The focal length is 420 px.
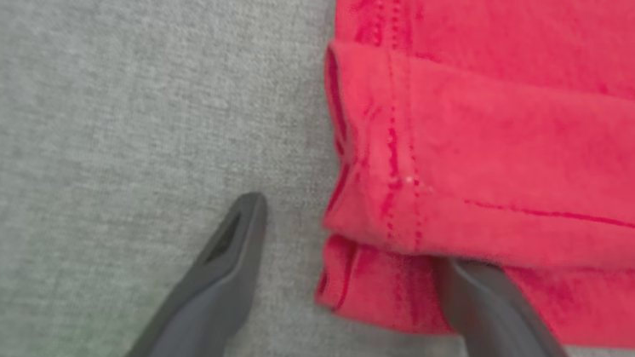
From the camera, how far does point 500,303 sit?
0.071 meters

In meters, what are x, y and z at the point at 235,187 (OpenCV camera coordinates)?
(-0.018, 0.002, 0.094)

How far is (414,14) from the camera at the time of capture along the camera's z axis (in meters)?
0.108

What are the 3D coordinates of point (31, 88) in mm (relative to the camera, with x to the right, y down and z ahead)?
(-63, -20, 96)

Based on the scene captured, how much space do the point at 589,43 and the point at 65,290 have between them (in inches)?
5.88

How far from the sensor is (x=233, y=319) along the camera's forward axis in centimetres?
8.0

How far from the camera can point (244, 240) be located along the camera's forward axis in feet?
0.272

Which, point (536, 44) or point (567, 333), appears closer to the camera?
point (567, 333)

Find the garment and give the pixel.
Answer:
(622, 139)

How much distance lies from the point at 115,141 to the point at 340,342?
0.065 m

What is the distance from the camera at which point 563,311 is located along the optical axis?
0.303 feet

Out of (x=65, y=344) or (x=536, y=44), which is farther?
(x=536, y=44)

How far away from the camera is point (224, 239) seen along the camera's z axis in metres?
0.085

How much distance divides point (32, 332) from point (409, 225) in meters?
0.075

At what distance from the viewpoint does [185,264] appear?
0.292ft

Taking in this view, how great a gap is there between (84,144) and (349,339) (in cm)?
7.1

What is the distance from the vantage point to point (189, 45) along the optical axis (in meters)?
0.103

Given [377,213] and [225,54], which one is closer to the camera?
[377,213]
